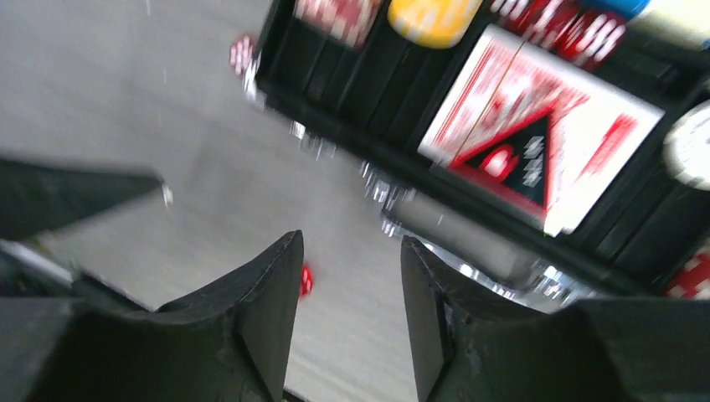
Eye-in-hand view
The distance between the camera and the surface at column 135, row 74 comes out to 25.3 centimetres.
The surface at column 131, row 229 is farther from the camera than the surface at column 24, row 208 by 12.8 centimetres.
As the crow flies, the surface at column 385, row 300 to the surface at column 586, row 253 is 12.2 centimetres.
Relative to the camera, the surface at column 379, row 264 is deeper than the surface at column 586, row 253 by 5.6 centimetres.
